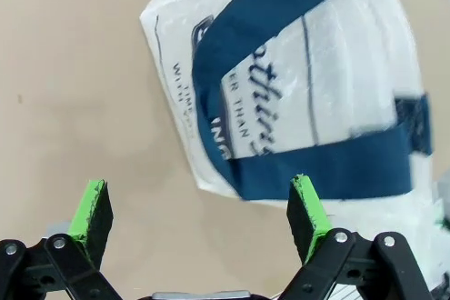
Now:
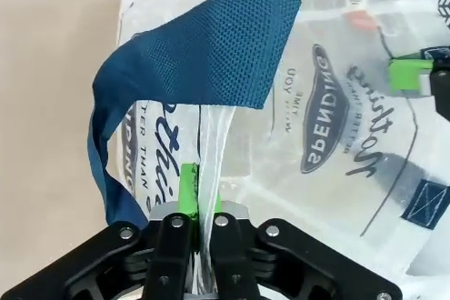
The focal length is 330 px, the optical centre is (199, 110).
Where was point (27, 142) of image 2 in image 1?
[89, 180]
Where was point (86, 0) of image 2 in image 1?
[113, 41]
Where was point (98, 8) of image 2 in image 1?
[126, 45]
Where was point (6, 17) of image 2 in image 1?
[45, 73]
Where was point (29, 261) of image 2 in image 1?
hidden
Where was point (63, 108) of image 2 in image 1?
[115, 142]
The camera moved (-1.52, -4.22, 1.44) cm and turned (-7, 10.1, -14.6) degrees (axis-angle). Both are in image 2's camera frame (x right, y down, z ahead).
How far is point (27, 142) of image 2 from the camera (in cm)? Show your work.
Same point in image 1: (89, 180)
Lens distortion: too large to triangulate
Depth by eye ≈ 35.5 cm
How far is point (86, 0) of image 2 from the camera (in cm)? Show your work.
Same point in image 1: (113, 41)
Lens distortion: too large to triangulate
Depth by eye ≈ 36.0 cm
